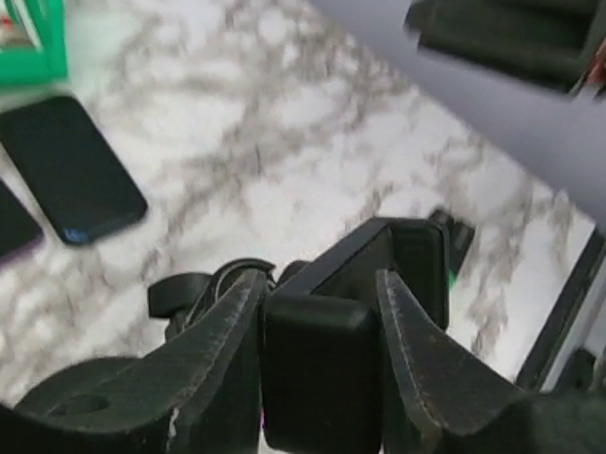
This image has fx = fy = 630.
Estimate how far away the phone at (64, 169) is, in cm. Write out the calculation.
Real size: about 7.6 cm
Opposite edges: (30, 191), (106, 144)
Size in the image = sqrt((106 - 30)^2 + (191 - 144)^2) = 89 px
Depth = focal length * real size / size in the image = 630 * 7.6 / 89 = 53.8 cm
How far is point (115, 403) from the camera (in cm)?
7.3
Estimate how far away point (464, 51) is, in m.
0.275
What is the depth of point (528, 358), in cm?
59.1
